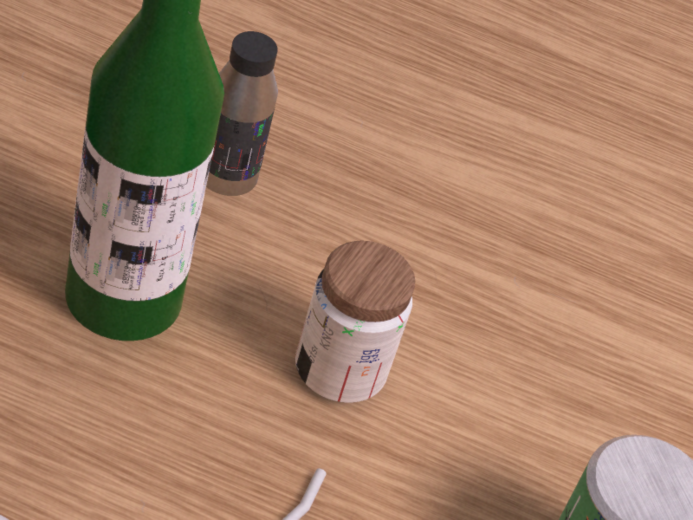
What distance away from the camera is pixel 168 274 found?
1.067 m

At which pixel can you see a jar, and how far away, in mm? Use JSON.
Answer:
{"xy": [355, 321], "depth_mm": 1045}

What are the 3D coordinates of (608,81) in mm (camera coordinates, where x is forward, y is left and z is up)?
(1372, -207, 141)

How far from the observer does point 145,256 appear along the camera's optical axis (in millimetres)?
1044

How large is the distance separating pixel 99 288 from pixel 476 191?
1.042 ft

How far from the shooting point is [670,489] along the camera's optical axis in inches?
38.13

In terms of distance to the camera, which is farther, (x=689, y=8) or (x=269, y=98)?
(x=689, y=8)

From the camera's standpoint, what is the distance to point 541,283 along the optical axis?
1209mm

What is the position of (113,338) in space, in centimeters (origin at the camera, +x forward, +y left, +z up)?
(110.0, 14.7, -5.0)

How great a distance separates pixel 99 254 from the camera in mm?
1050

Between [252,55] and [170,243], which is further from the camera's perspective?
[252,55]

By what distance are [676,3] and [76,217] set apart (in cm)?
62.6

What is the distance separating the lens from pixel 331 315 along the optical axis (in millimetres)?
1048

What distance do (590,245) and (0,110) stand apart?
428 millimetres

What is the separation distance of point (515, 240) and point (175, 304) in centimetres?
26.6

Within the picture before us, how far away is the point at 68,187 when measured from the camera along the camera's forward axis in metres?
1.180

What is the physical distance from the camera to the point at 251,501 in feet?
3.413

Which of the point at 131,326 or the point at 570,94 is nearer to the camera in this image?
the point at 131,326
